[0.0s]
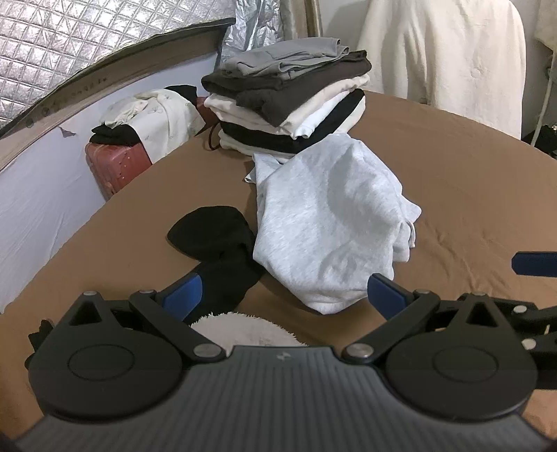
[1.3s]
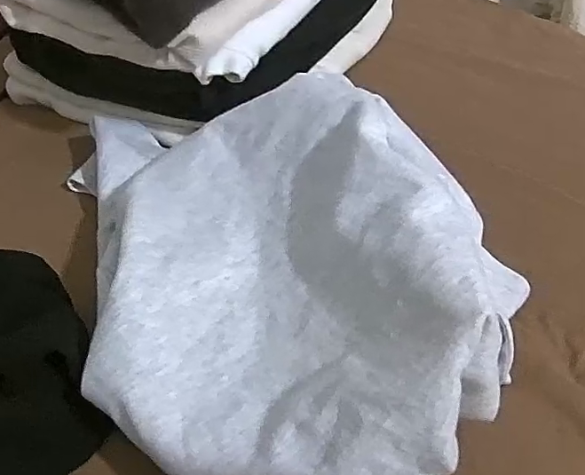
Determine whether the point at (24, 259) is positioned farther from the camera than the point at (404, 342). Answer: yes
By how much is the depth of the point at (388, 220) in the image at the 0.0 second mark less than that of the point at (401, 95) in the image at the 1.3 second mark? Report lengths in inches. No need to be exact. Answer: 15 inches
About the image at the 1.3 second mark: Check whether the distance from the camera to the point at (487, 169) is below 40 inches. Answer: yes
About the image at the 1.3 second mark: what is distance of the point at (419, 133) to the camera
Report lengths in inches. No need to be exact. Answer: about 23 inches
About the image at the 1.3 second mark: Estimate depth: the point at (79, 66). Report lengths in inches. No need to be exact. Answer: about 21 inches
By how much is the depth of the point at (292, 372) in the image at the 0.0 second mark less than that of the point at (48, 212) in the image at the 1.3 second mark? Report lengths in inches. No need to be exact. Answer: 16 inches
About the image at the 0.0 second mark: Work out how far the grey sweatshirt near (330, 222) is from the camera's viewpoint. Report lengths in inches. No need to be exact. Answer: about 14 inches
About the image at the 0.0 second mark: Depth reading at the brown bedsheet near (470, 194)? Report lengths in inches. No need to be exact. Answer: about 17 inches
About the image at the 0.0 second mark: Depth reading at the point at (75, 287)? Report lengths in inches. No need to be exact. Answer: about 14 inches
